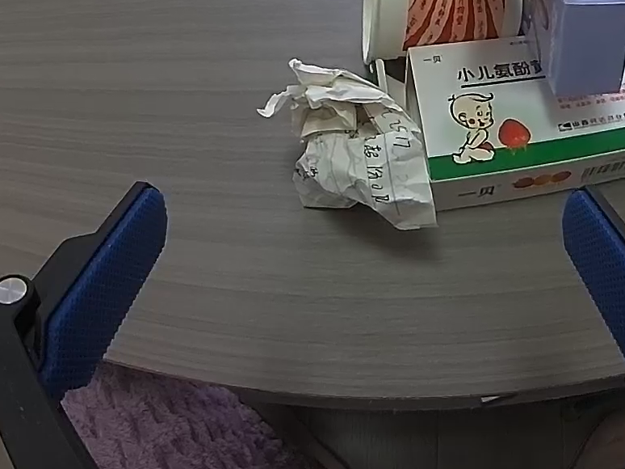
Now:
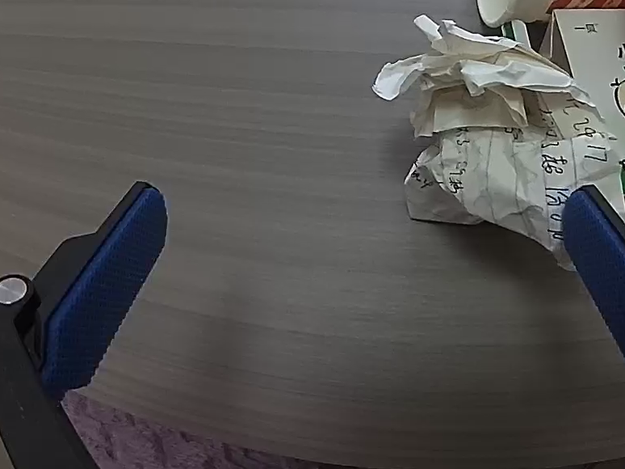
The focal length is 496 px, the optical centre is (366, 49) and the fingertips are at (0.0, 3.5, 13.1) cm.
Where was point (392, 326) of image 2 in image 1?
[287, 283]
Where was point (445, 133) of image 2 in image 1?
[308, 138]
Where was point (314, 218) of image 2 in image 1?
[235, 210]
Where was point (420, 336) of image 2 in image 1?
[308, 290]
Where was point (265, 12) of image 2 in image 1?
[207, 64]
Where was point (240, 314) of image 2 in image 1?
[183, 279]
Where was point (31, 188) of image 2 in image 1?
[35, 202]
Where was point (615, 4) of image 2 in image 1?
[459, 38]
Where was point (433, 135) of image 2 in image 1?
[304, 141]
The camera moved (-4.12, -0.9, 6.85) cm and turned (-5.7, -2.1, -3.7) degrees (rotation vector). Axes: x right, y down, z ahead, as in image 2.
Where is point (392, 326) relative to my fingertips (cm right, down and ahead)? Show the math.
Same point in image 1: (287, 283)
Lens distortion: significant, but it mostly cancels in the depth
With the camera's turn undone = (287, 283) rotated by (5.7, 2.1, 3.7) degrees = (296, 219)
Shift in y = 219 - 326 = -107 px
Pixels from centre = 219 - 49 = 170 px
Depth = (focal length * move down - pixels from centre * move ahead) / shift = (496 * (-0.9) - 170 * 6.85) / (-107) = (-446.4 - 1164.5) / (-107) = -1610.9 / (-107) = 15.1 cm
Right of the camera: about 0.9 cm
Down from the camera: about 9.5 cm
Offset = (right, down, depth) - fingertips = (0.9, 9.5, 15.1) - (0.0, 3.5, 13.1) = (0.9, 6.0, 2.0) cm
Is that point where the fingertips would close? no
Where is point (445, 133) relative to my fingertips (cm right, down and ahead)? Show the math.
Same point in image 1: (308, 138)
Lens distortion: small
With the camera's turn undone = (308, 138) rotated by (5.7, 2.1, 3.7) degrees = (323, 84)
Shift in x = 323 - 445 = -122 px
Pixels from centre = 323 - 366 = -43 px
Depth = (focal length * move right - pixels from centre * move ahead) / shift = (496 * (-4.12) - (-43) * 6.85) / (-122) = (-2043.52 - (-294.55)) / (-122) = -1748.97 / (-122) = 14.3 cm
Right of the camera = (x - centre x) * depth / focal length = (445 - 366) * 14.3 / 496 = 2.3 cm
Down from the camera = (y - centre y) * depth / focal length = (133 - 49) * 14.3 / 496 = 2.4 cm
Offset = (right, down, depth) - fingertips = (2.3, 2.4, 14.3) - (0.0, 3.5, 13.1) = (2.3, -1.1, 1.2) cm
Is that point where the fingertips would close? maybe
